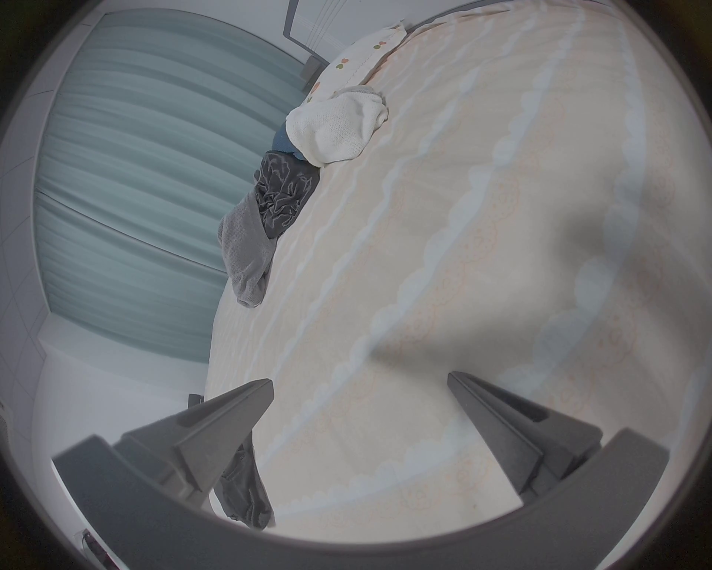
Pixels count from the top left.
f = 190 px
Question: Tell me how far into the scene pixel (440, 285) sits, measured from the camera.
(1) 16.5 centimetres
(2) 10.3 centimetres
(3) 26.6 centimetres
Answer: 2

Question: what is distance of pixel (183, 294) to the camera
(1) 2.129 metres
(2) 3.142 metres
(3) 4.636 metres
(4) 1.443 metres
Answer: 4

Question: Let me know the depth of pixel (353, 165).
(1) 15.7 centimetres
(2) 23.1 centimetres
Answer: 2

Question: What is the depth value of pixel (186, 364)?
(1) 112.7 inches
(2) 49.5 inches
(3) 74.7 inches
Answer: 3

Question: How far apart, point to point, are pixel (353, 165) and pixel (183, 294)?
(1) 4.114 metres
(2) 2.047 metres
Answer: 2

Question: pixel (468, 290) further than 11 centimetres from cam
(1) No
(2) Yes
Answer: 1

